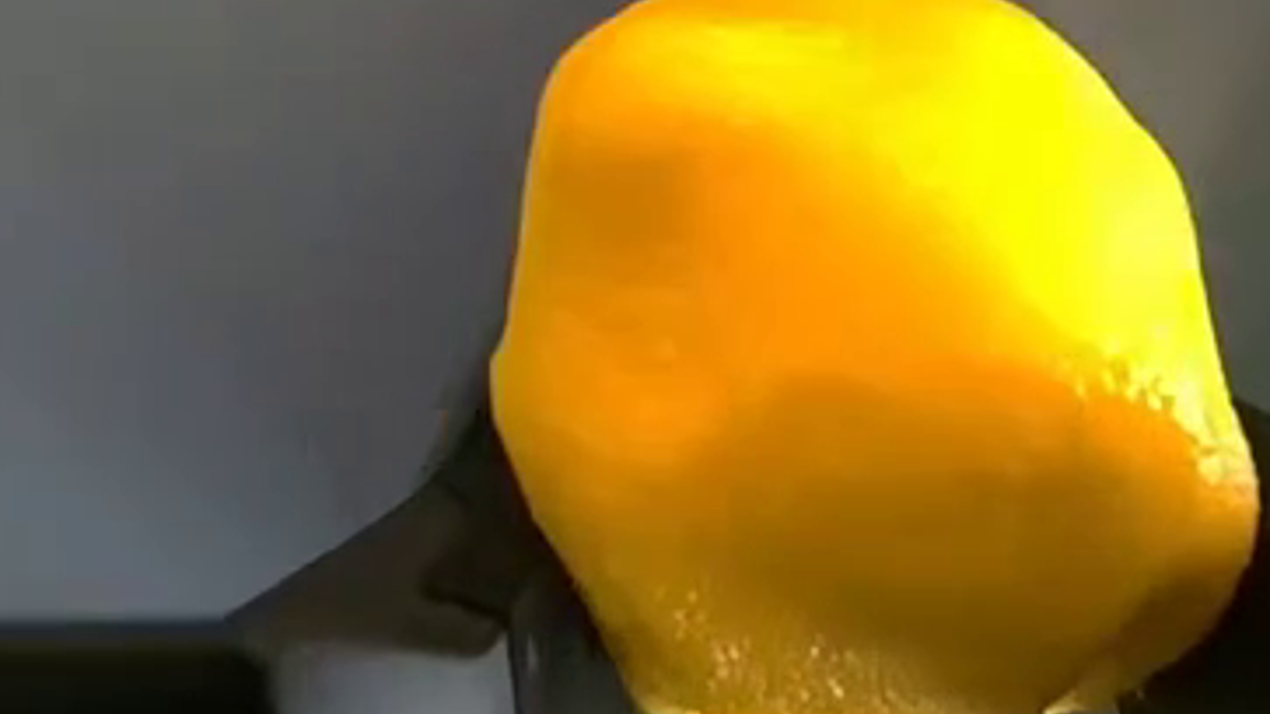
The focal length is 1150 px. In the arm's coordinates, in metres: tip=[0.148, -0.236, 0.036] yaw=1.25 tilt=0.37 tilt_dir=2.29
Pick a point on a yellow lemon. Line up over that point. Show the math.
Yellow lemon: pixel (872, 358)
Going straight down, the gripper lands at: (837, 393)
Error right in the picture ≈ -0.010 m, ignoring height (the point only appears right of the landing spot because of the viewpoint)
Error up in the picture ≈ 0.010 m
Picture right, in the arm's axes = (cos(yaw), sin(yaw)) = (cos(1.25), sin(1.25)) = (0.315, 0.949)
Picture up, in the arm's axes = (-sin(yaw), cos(yaw)) = (-0.949, 0.315)
Move = error right × picture right + error up × picture up = -0.010 × (0.315, 0.949) + 0.010 × (-0.949, 0.315) = (-0.013, -0.006) m
Target = tip + move = (0.148, -0.236) + (-0.013, -0.006) = (0.135, -0.242) m
Length of the move = √((-0.013)² + (-0.006)²) = 0.014 m
Lined up before the move (within 0.02 m)? 0.014 < 0.02, so yes
